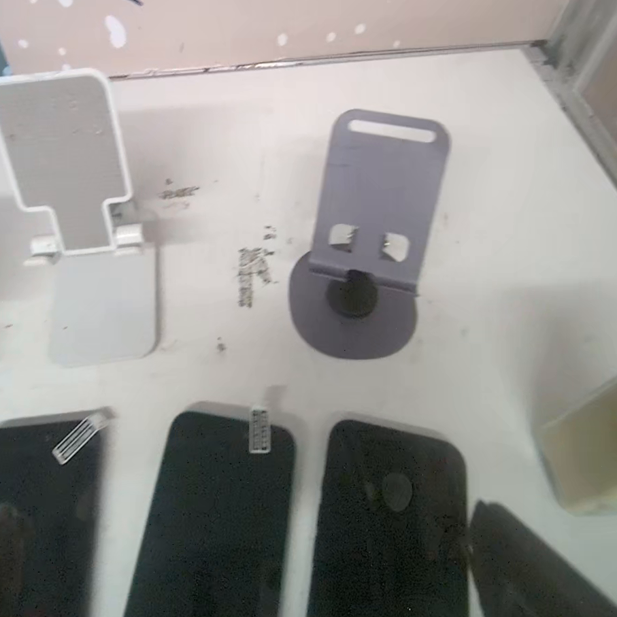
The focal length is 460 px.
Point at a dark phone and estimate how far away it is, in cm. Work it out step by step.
Pixel: (205, 590)
Edge pixels: (142, 543), (281, 568)
Apparent size = √((281 - 142)² + (568 - 543)²) = 141 px
Real size ≈ 6.8 cm
Distance from the camera = focal length · real size / apparent size = 460 · 6.8 / 141 = 22.2 cm
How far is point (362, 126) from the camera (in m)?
0.237
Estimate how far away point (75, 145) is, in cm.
25.0
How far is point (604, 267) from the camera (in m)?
0.311
